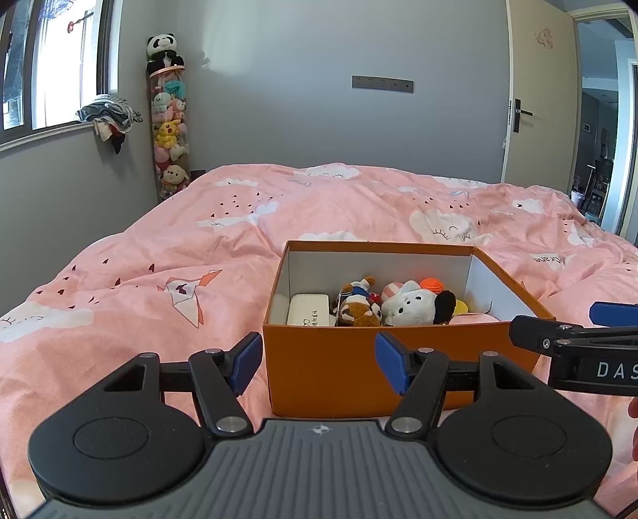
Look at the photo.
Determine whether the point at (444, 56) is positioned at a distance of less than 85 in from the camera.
Yes.
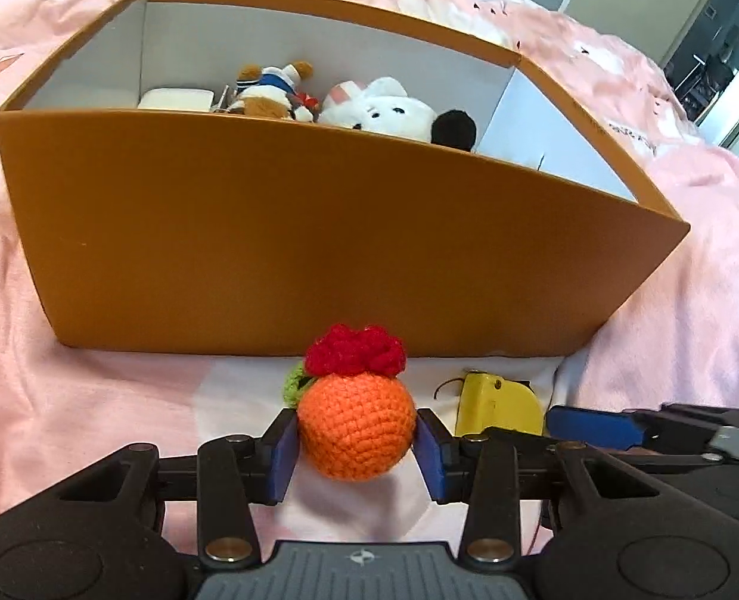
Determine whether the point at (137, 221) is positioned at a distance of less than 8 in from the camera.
Yes.
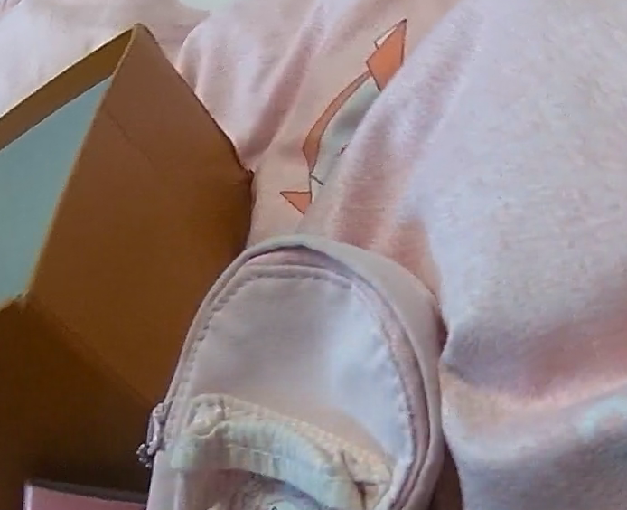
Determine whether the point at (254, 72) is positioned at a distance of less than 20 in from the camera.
Yes.
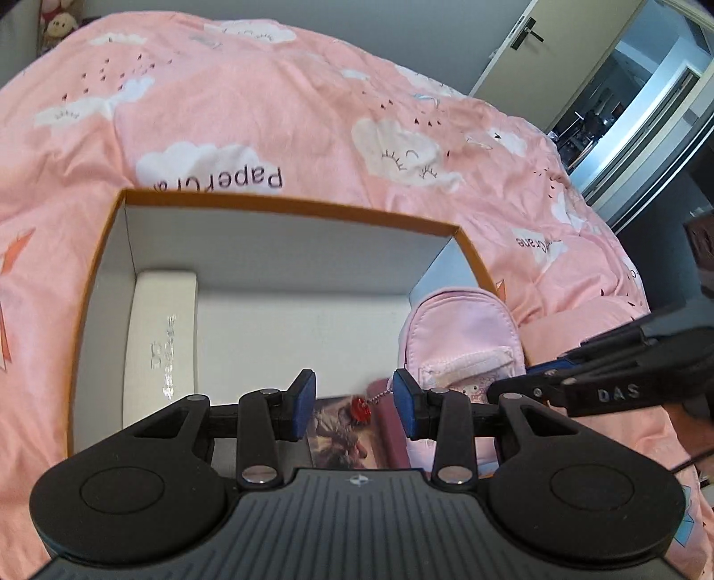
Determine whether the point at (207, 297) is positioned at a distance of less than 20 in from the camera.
Yes.
